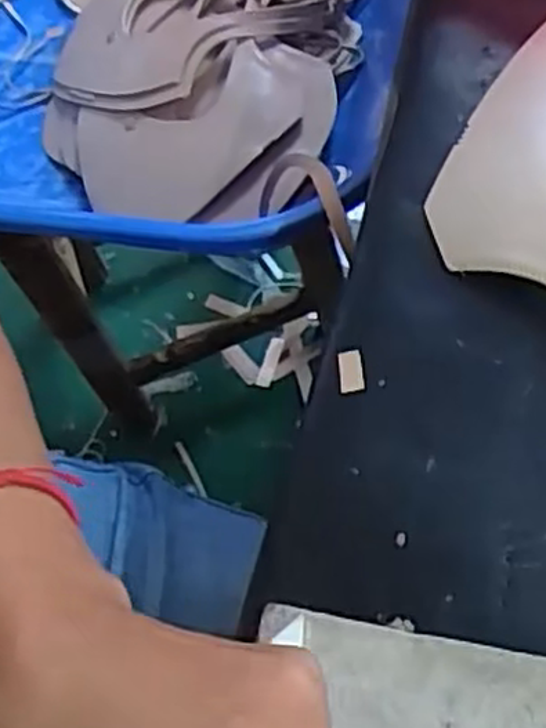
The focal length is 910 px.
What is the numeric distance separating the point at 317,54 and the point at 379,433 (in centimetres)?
45.2

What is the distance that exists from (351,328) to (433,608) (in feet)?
0.347

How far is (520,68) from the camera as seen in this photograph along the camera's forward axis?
0.379 metres

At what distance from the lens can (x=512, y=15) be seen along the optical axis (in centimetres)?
40.5

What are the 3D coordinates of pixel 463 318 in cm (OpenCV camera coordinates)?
(7.4, -1.8, 34.8)

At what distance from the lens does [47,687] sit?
0.213 meters

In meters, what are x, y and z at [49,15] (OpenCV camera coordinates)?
(-0.204, -0.320, 0.814)

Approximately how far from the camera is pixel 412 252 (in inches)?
14.34

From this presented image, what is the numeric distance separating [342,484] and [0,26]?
0.664 m

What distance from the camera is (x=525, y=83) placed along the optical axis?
375mm

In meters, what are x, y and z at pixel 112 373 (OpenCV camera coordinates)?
(-0.177, 0.007, 1.043)

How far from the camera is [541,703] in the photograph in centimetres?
27.6

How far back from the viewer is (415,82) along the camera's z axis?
1.364ft

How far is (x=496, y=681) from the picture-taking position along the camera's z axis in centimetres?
28.0

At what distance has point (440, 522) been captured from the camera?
0.321 m

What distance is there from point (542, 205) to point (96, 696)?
235 millimetres
